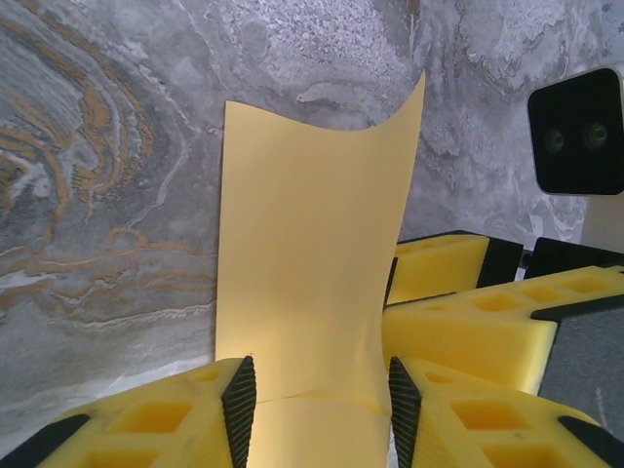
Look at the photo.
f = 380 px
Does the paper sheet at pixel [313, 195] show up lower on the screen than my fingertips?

No.

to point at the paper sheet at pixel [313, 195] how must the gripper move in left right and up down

Left: 3 mm, then up: 23 mm.

